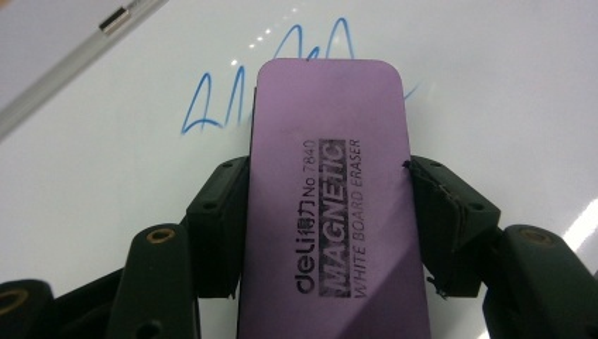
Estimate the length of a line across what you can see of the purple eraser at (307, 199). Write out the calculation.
Real span ≈ 4.4 cm
Edges: (250, 199), (412, 199)
Span in pixels = 412 - 250 = 162 px
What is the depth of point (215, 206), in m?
0.070
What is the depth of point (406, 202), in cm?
8.3
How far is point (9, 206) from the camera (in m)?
0.149
